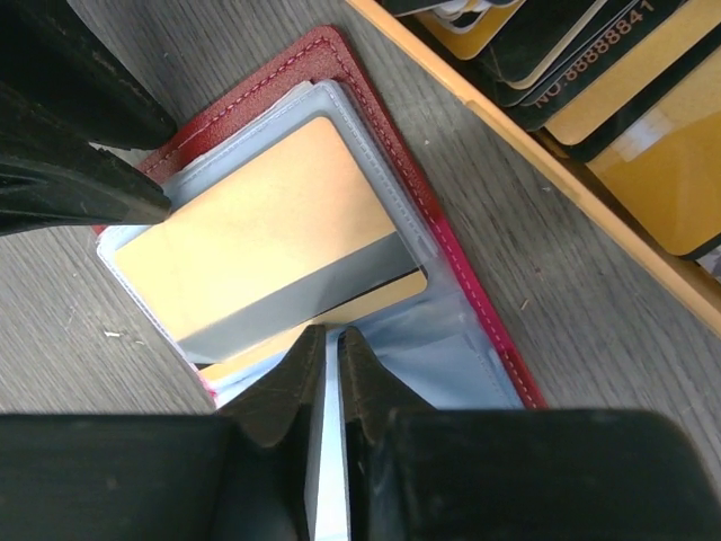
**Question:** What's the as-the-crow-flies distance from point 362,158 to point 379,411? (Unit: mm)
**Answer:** 70 mm

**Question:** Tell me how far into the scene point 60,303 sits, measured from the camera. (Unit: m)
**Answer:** 0.181 m

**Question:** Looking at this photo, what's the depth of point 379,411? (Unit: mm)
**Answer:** 81 mm

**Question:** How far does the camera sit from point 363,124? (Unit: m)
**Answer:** 0.127 m

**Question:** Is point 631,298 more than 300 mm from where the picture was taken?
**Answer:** No

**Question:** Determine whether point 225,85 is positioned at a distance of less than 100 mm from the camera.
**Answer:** No

